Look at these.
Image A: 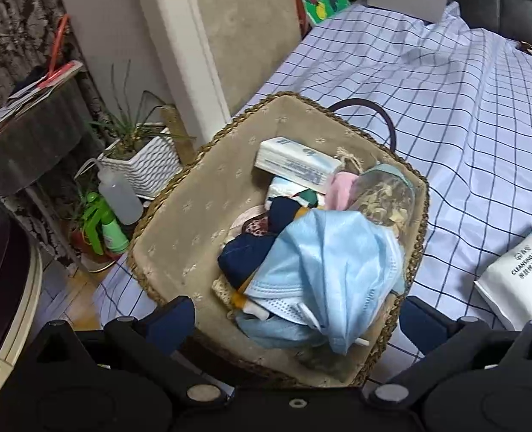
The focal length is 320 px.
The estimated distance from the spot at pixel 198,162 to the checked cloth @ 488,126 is 44.3 cm.
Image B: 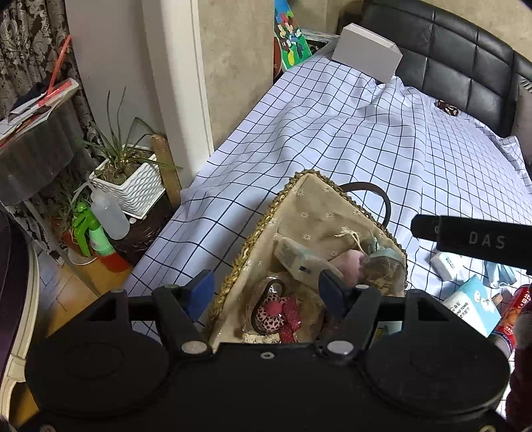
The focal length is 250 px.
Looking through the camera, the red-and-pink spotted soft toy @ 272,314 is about 21.4 cm away.
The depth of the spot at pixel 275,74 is 64.7 cm.
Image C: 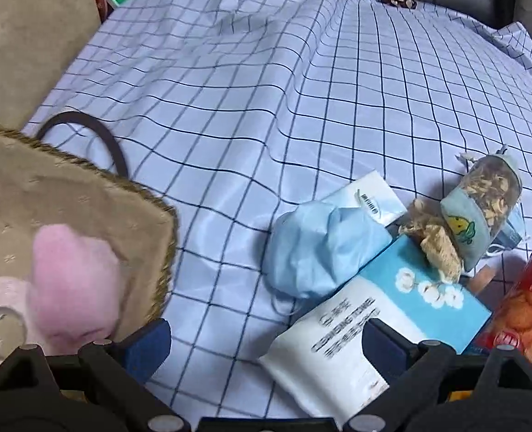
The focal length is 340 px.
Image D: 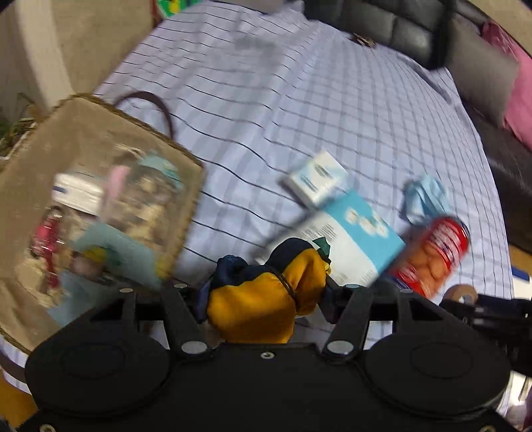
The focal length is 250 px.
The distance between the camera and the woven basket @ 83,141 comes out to 21.1 cm.
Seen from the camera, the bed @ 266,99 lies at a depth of 34.7 cm.
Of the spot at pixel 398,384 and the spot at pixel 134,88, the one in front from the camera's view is the spot at pixel 398,384.
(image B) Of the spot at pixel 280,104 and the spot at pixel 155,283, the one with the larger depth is the spot at pixel 280,104.
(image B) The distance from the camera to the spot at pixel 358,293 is 9.7 cm.
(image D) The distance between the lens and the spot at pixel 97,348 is 4.8 cm.
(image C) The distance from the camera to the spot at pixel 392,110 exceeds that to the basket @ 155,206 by 16.7 cm.
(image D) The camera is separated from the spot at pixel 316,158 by 32.8 cm.
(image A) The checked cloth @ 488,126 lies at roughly 40.0 cm from the camera.
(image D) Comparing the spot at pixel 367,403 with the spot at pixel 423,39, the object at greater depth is the spot at pixel 423,39.
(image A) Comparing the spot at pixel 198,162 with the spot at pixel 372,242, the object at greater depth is the spot at pixel 198,162.
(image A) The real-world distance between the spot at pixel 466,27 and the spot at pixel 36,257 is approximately 129.9 cm.
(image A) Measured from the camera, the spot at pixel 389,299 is 21.6 cm away.
